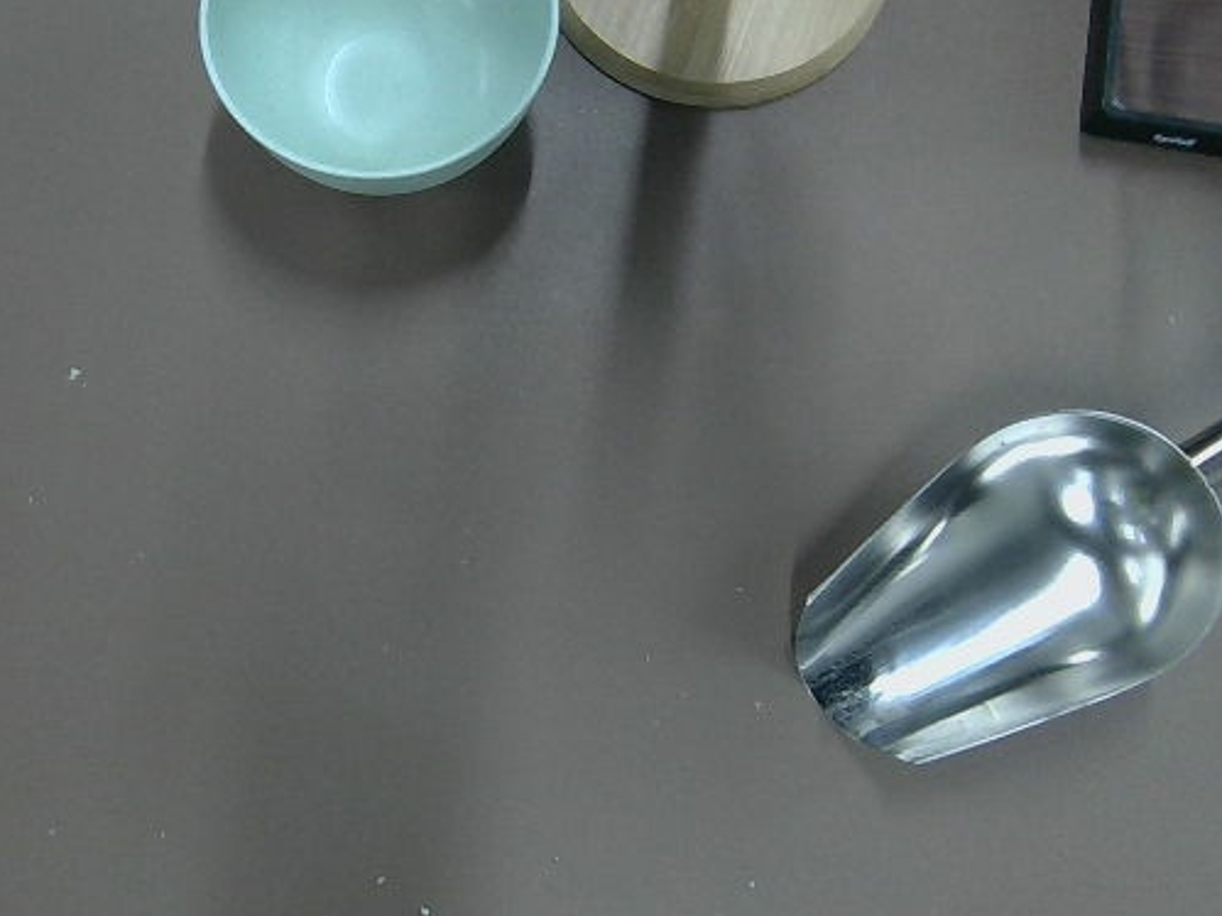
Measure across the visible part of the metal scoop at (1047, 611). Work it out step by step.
Physical span: about 9.7 cm
Edge pixels: (982, 441), (1083, 706)
Span in pixels = sqrt((1083 - 982)^2 + (706 - 441)^2) = 284 px
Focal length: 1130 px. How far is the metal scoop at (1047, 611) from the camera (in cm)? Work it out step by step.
Distance = focal length * physical span / span in pixels = 1130 * 9.7 / 284 = 38.6 cm
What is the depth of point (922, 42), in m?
0.477
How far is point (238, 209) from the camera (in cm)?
46.9
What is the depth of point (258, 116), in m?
0.434
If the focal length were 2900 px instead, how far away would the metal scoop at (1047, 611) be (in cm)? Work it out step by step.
Distance = focal length * physical span / span in pixels = 2900 * 9.7 / 284 = 99.0 cm
